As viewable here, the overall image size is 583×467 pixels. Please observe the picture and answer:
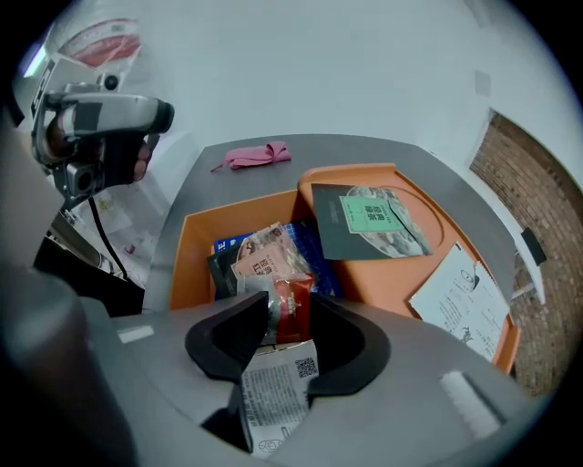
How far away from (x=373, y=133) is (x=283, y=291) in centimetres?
78.4

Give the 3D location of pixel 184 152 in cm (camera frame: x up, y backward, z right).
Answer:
(19.3, -28.1, -27.9)

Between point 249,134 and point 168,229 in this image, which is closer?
point 168,229

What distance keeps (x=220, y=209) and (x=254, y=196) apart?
0.11m

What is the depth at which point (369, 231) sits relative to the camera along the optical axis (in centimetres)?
9.1

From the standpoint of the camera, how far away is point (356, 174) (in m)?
0.14

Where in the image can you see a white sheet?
[459,296]

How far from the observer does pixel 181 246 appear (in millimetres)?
99

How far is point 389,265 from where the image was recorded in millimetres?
75

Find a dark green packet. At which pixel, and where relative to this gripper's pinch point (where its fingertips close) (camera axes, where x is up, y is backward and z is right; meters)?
(370, 219), offset (0.059, 0.009, 0.067)

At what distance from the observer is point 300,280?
118 mm

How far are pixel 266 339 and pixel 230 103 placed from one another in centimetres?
59.7

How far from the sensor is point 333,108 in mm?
437

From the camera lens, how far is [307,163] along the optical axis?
12.32 inches

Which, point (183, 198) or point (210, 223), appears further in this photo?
point (183, 198)

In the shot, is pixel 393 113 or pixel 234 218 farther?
pixel 393 113

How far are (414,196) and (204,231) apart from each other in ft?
0.77

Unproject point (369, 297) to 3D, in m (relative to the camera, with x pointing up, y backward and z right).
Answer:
(-0.039, -0.066, 0.043)

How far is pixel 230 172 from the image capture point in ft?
0.94
